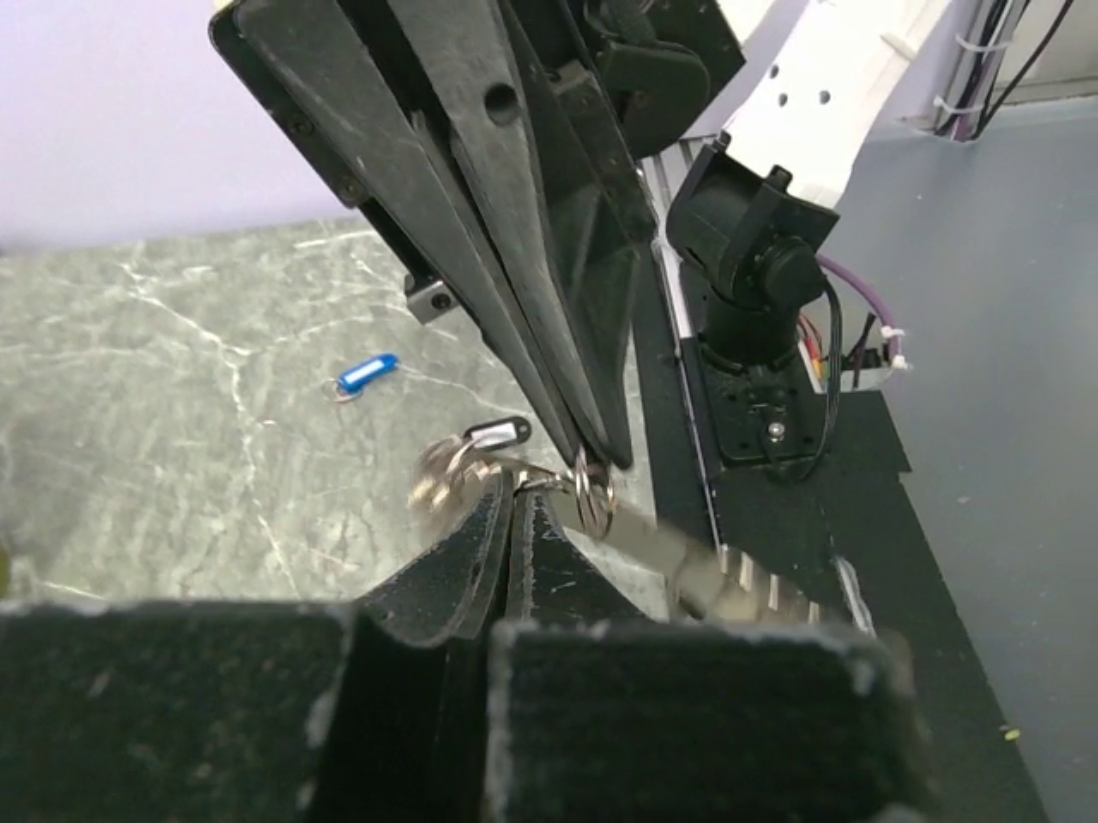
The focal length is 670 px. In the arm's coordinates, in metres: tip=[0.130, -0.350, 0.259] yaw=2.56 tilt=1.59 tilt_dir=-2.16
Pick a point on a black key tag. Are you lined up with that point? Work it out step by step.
Black key tag: pixel (505, 432)
Where the gripper would land if it went straight down: (603, 765)
Gap right in the picture ≈ -0.058 m
Gap up in the picture ≈ 0.212 m
Picture right, in the arm's axes = (cos(yaw), sin(yaw)) = (cos(2.56), sin(2.56)) = (-0.836, 0.549)
Picture up, in the arm's axes = (-sin(yaw), cos(yaw)) = (-0.549, -0.836)
Move = gap right × picture right + gap up × picture up = -0.058 × (-0.836, 0.549) + 0.212 × (-0.549, -0.836) = (-0.068, -0.209) m
Goal = tip + move = (0.130, -0.350) + (-0.068, -0.209) = (0.062, -0.559) m
Distance to move = √((-0.068)² + (-0.209)²) = 0.220 m
Lined up (within 0.02 m)? 0.220 ≥ 0.02, so no
